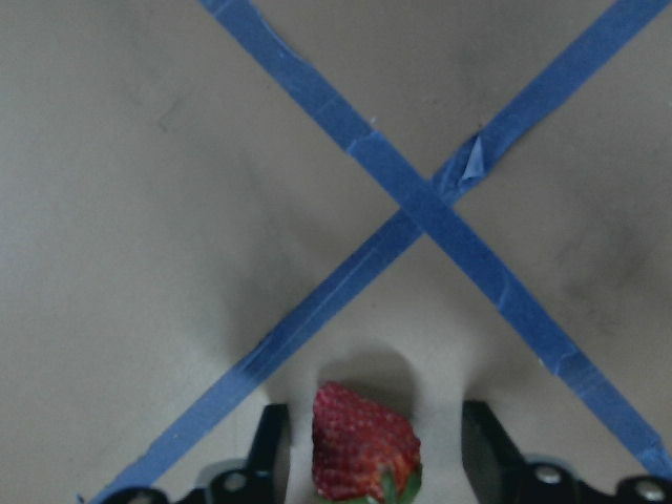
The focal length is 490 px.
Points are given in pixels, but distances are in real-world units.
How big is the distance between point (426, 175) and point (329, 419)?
0.243 feet

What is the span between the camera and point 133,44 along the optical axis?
0.134 m

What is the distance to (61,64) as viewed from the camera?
13.6 cm

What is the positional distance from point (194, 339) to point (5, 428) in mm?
73

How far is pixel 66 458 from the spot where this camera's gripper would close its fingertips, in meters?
0.102

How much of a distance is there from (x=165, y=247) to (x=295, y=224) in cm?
4.0

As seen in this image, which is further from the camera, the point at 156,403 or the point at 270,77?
the point at 156,403

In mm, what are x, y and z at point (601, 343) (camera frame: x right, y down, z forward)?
(77, 26, 143)

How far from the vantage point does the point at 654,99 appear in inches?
5.07

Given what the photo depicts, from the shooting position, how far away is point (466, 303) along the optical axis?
14.3 centimetres

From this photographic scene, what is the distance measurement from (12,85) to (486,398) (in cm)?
16.6

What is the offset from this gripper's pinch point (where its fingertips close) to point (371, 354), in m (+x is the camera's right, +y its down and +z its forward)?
(-0.002, -0.027, -0.013)

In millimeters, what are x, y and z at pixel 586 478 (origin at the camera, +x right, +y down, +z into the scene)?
(78, 70, 152)

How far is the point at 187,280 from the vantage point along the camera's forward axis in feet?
0.480

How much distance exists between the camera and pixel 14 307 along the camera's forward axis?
0.496 feet

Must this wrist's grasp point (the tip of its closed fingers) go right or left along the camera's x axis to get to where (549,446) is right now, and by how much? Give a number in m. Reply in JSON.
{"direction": "right", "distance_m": 0.053}

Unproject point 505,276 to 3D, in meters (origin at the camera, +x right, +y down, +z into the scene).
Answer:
(0.048, 0.007, 0.141)

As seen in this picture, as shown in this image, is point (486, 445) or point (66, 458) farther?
point (66, 458)

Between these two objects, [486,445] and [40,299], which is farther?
[40,299]

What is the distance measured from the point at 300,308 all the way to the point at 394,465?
0.050m

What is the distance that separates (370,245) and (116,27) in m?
0.092

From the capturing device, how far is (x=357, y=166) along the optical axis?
0.449ft

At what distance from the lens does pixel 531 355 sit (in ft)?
0.475

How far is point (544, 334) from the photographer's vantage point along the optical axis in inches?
5.64
